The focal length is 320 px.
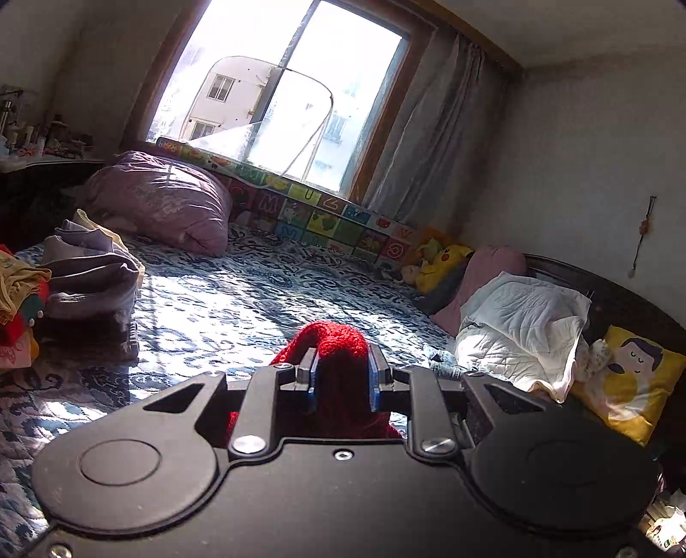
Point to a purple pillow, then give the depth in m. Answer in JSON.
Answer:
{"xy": [163, 202], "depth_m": 1.094}

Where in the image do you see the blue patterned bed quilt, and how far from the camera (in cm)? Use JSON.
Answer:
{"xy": [230, 300], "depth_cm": 94.9}

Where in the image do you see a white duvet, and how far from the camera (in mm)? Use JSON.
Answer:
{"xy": [528, 322], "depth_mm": 975}

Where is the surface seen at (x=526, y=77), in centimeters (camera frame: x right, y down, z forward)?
(129.4, -142.3, 167.8)

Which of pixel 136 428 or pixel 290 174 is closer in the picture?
pixel 136 428

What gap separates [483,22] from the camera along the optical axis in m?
1.447

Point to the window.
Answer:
(273, 94)

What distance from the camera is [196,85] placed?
1.426 meters

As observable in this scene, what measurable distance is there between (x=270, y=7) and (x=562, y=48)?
6.020 feet

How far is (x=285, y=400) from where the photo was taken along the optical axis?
3.77 inches

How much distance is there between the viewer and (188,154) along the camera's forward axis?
1.510 m

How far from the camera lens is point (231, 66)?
4.777 ft

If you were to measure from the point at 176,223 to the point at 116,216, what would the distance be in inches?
10.39

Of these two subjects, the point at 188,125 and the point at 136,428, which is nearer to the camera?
the point at 136,428

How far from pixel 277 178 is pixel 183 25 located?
1.178 meters

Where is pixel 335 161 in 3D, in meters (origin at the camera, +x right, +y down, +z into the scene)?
(-0.056, -0.698, 1.841)

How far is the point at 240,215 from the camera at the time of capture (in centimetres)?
175.4

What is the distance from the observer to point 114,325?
1.529 ft

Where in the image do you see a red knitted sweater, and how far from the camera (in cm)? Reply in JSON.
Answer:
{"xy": [338, 347], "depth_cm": 13.5}

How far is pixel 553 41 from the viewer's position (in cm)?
124.7

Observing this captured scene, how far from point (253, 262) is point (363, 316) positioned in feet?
1.813

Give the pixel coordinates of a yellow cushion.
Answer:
(633,369)

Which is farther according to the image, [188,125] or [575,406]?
[188,125]
